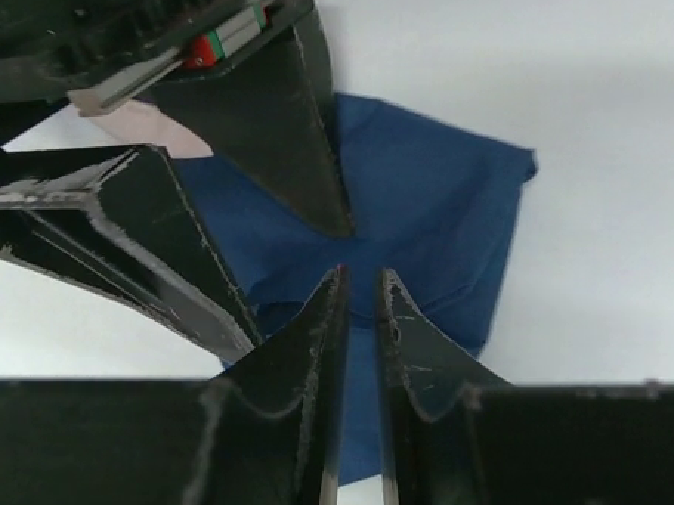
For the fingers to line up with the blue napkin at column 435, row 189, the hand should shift 2.6 cm to the right.
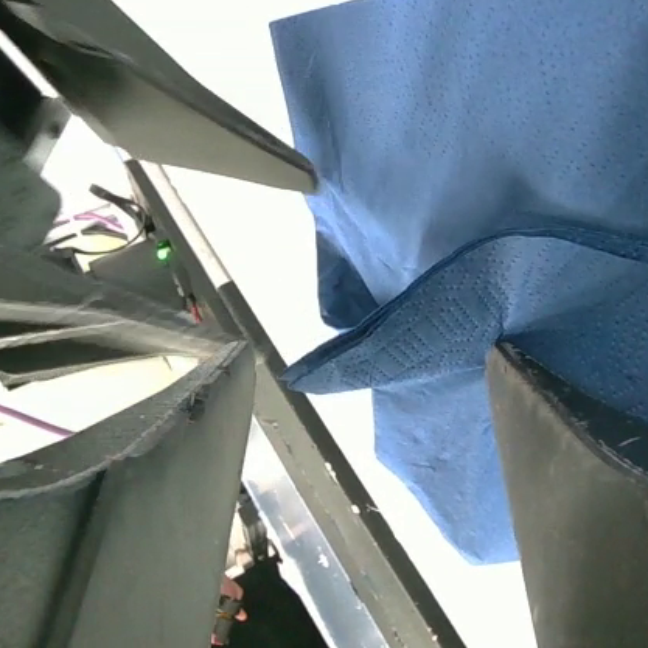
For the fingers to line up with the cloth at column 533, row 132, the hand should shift 3.1 cm to the right.
